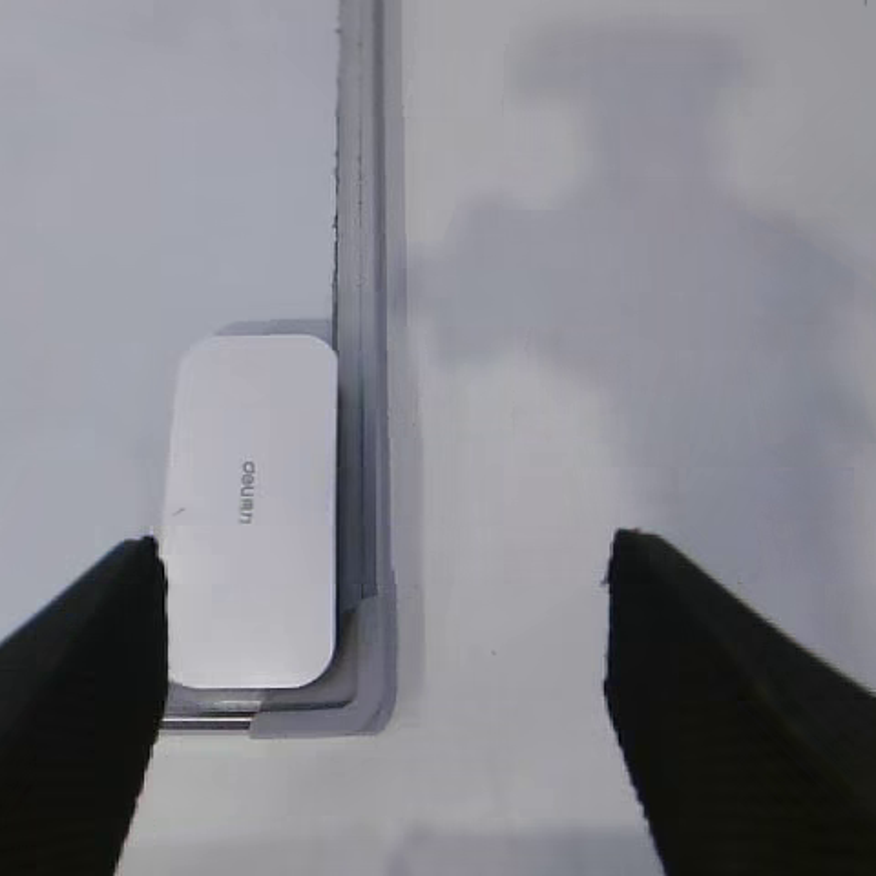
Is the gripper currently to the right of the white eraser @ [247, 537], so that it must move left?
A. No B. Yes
B

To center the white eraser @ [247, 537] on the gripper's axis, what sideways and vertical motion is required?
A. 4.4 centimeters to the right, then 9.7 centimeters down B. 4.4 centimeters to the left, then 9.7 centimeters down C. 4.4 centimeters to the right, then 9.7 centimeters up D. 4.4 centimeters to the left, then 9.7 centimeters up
B

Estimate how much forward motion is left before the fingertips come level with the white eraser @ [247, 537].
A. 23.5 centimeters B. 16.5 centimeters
B

